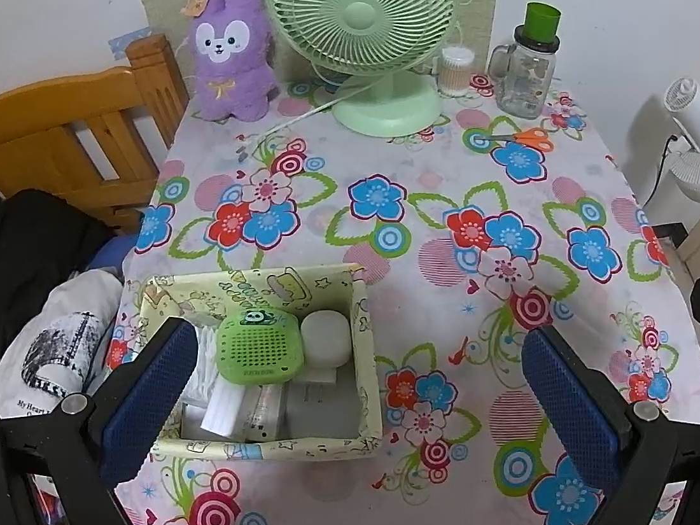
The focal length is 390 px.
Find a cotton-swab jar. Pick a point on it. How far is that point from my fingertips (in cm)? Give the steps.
Where the fingertips would meet: at (356, 311), depth: about 13.1 cm
Cotton-swab jar: at (456, 71), depth: about 59.5 cm
Forward = object depth - fingertip depth = 59.5 - 13.1 = 46.4 cm
Right of the fingertips: about 16.3 cm
Down from the fingertips: about -26.0 cm
Distance = sqrt(forward^2 + right^2 + down^2) = sqrt(46.4^2 + 16.3^2 + (-26.0)^2) = 55.6 cm
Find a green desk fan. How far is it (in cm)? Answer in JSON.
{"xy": [363, 20], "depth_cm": 38.5}
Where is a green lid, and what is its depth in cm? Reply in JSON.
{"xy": [541, 23], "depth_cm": 46.6}
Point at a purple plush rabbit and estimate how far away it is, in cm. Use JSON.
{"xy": [229, 58], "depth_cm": 53.3}
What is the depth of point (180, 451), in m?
0.225
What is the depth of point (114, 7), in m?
0.512
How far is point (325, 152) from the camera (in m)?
0.553
